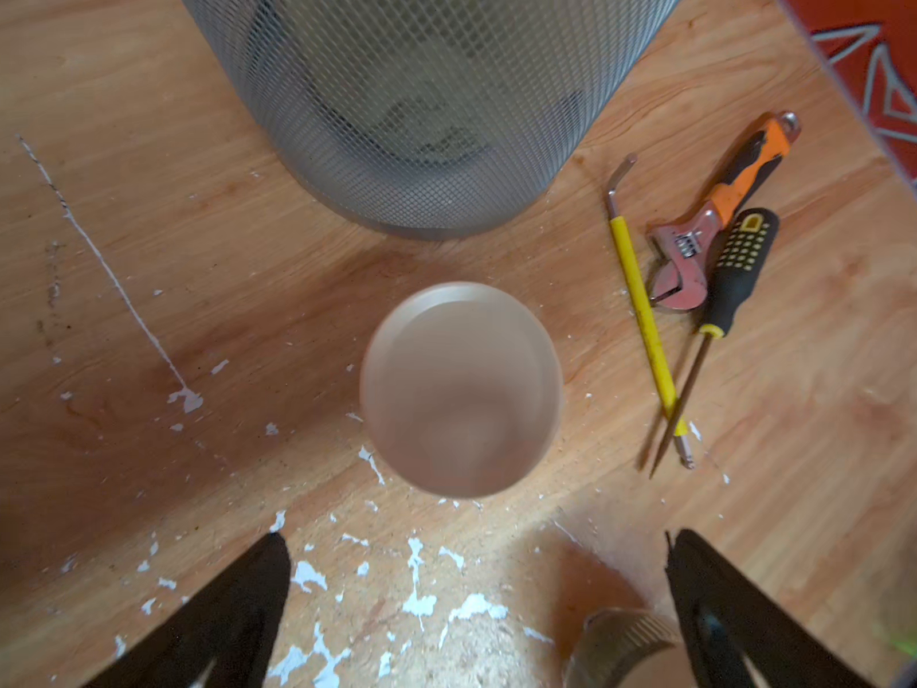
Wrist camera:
- The screwdriver near (753, 230) is to the right of the end effector, true? (Y/N)
= Y.
- How far from the camera would you say the screwdriver near (753, 230) is? I need it in mm. Leave out the unit.
= 263
- Give the vertical distance between the gripper's pointing direction and the screwdriver near (753, 230) in the hand-mounted camera view. I need it in mm.
= up: 27
